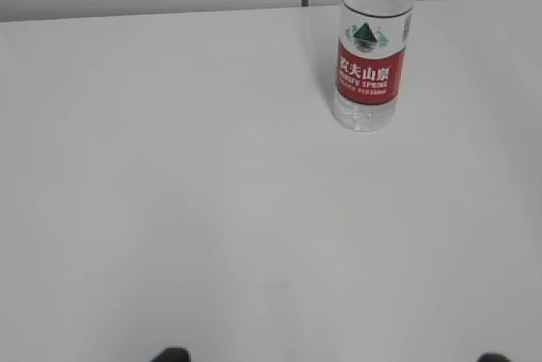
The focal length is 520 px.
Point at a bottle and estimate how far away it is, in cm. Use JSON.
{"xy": [374, 26], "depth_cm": 42.6}
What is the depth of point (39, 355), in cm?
35.5
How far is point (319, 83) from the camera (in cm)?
56.1
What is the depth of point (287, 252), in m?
0.416
